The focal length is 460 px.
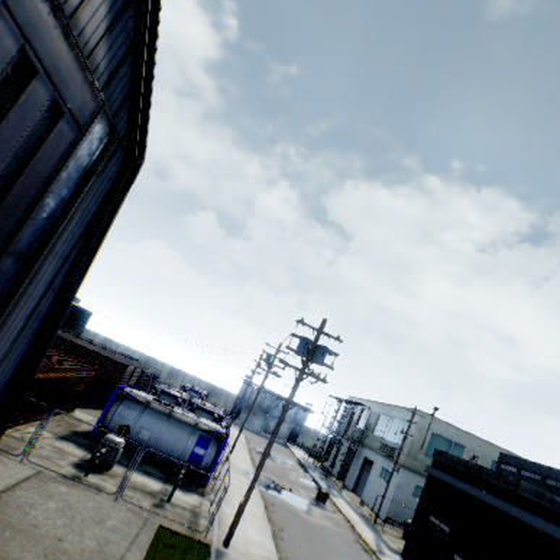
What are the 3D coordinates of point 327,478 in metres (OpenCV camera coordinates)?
(5.70, 22.47, 52.37)

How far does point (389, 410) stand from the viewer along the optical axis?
48997 millimetres

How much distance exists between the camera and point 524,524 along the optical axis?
21.0 metres

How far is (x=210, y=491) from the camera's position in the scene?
25931mm

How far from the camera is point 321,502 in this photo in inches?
1480

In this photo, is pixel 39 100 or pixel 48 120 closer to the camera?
pixel 39 100

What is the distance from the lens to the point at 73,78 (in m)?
10.8

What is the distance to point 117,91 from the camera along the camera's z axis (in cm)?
1337

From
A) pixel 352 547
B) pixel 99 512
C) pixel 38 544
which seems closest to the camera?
pixel 38 544

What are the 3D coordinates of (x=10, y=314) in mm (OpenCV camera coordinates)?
(-7424, 974, 13797)

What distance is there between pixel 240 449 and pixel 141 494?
26.1 m

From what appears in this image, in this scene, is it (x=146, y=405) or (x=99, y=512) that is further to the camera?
(x=146, y=405)

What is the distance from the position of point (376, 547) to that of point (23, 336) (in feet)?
82.9

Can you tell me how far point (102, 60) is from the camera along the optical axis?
39.0 ft

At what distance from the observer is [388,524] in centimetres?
3934

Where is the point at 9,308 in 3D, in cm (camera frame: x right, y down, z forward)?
(-734, 80, 1357)

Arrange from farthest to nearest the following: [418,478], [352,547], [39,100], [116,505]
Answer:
[418,478] > [352,547] > [116,505] > [39,100]

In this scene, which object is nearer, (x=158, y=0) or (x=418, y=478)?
(x=158, y=0)

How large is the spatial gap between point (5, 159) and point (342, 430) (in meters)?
49.0

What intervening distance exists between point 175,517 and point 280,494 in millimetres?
16010

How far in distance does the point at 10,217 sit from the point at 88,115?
3.20m

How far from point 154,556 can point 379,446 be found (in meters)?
34.0

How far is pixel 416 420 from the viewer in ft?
137
